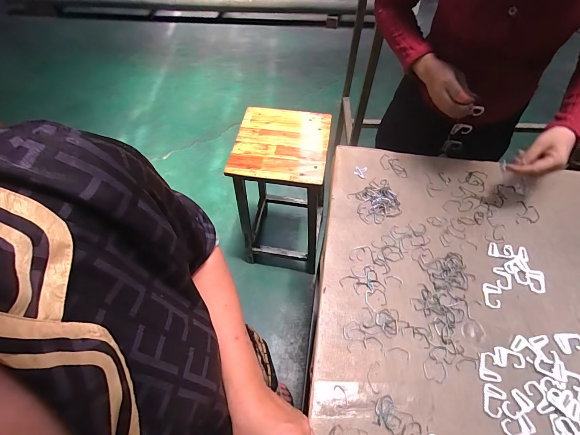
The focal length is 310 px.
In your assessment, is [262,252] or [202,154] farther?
[202,154]

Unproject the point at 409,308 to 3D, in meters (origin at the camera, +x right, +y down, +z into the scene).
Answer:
(0.203, 0.155, 0.534)

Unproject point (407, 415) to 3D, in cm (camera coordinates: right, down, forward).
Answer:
(17.0, 28.5, 45.1)

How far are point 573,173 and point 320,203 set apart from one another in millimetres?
904

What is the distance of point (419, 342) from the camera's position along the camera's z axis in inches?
19.96

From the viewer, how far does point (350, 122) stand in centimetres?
154.3

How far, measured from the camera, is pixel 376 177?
692mm

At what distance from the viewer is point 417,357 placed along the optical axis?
0.495 metres

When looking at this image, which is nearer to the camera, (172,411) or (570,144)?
(172,411)

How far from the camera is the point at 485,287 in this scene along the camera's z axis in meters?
0.557

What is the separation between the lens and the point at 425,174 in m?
0.700

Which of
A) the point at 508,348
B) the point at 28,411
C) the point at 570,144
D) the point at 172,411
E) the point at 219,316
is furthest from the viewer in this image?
the point at 570,144

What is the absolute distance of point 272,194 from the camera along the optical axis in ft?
4.896

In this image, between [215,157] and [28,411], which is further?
[215,157]

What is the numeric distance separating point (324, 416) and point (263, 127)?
2.718 feet

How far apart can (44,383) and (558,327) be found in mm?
682

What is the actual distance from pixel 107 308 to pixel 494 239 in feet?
2.165

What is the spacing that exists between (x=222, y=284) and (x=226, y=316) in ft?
0.137

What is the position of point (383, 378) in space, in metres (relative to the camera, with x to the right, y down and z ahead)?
(0.142, 0.245, 0.477)

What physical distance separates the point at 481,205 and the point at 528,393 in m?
0.346

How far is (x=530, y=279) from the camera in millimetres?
567

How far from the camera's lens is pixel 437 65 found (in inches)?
24.88

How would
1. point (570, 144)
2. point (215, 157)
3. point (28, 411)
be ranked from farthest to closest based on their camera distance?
1. point (215, 157)
2. point (570, 144)
3. point (28, 411)
